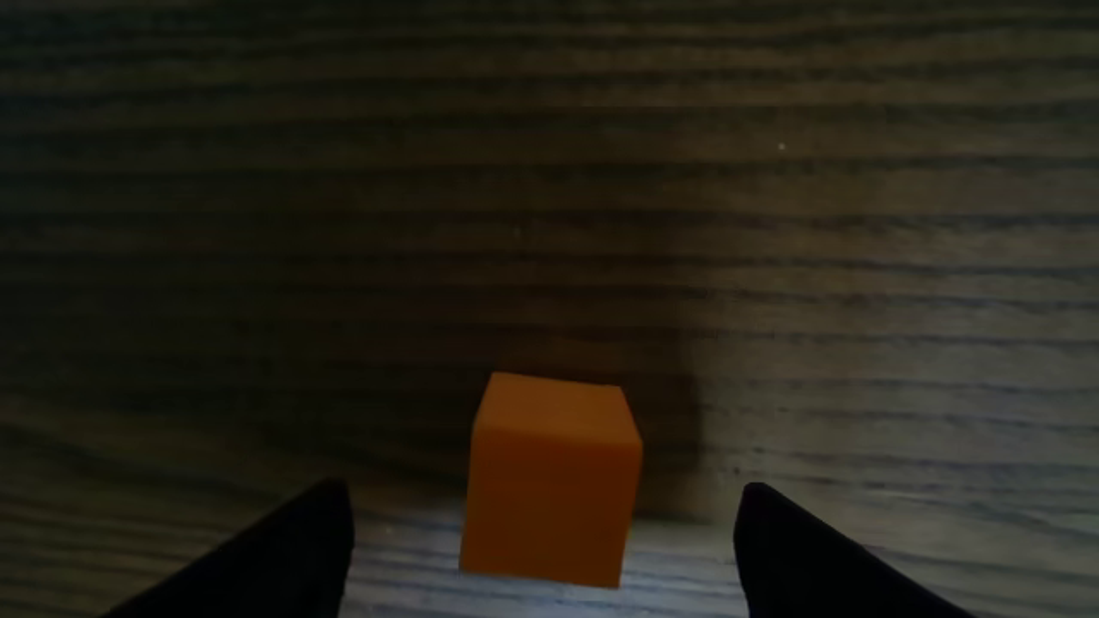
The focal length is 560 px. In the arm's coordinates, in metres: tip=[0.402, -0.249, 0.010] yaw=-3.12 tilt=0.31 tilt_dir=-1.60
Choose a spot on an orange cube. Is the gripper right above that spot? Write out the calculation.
Orange cube: pixel (550, 481)
Going straight down, the gripper lands at: (539, 515)
Offset right in the picture ≈ 0.001 m
Offset up in the picture ≈ 0.011 m
Picture right, in the arm's axes = (cos(yaw), sin(yaw)) = (cos(-3.12), sin(-3.12)) = (-1.000, -0.022)
Picture up, in the arm's axes = (-sin(yaw), cos(yaw)) = (0.022, -1.000)
Move = offset right · picture right + offset up · picture up = 0.001 · (-1.000, -0.022) + 0.011 · (0.022, -1.000) = (-0.001, -0.011) m
Target = tip + move = (0.402, -0.249) + (-0.001, -0.011) = (0.401, -0.260) m
Distance to move = √((-0.001)² + (-0.011)²) = 0.011 m
Lined up (within 0.02 m)? 0.011 < 0.02, so yes
